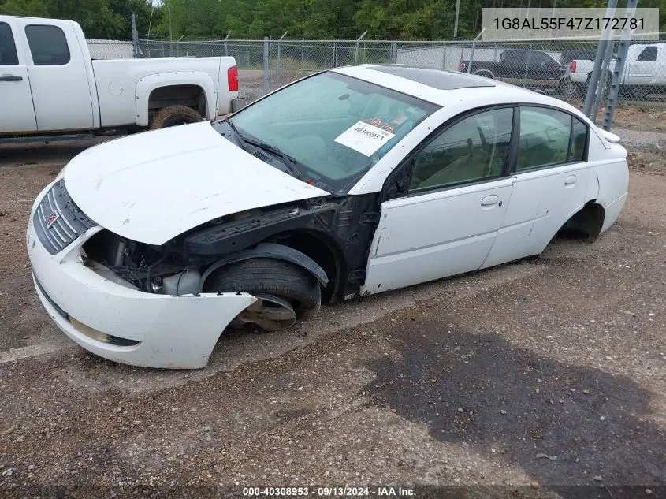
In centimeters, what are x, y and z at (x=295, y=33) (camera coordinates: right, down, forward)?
(-295, -1718, 4525)

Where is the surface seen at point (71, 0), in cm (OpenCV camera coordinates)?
(-1683, -1602, 3659)

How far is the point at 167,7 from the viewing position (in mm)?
51531

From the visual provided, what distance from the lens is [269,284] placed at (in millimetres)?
3084

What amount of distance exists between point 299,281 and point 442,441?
3.73ft

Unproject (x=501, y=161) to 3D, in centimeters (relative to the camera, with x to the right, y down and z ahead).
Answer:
(120, -63, 404)

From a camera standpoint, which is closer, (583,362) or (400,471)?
(400,471)

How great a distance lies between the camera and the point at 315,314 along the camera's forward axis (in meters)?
3.47

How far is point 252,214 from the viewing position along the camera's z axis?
9.95ft

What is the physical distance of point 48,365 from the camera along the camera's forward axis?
3.07 meters

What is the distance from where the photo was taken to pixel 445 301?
414cm

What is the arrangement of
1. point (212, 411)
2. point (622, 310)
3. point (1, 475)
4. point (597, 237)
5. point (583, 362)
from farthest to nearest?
1. point (597, 237)
2. point (622, 310)
3. point (583, 362)
4. point (212, 411)
5. point (1, 475)

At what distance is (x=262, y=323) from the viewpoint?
11.1ft

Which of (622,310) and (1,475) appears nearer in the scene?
(1,475)

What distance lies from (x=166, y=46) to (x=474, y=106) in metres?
17.8

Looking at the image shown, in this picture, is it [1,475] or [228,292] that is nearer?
[1,475]

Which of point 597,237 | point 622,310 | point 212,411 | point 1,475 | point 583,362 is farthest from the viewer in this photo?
point 597,237

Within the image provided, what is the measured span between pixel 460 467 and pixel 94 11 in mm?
42251

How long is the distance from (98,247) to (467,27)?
4844 centimetres

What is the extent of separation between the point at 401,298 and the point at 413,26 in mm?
38158

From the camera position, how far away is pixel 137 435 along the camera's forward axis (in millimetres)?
2604

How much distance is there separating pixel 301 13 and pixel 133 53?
111 feet

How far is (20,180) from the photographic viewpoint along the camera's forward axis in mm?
6602
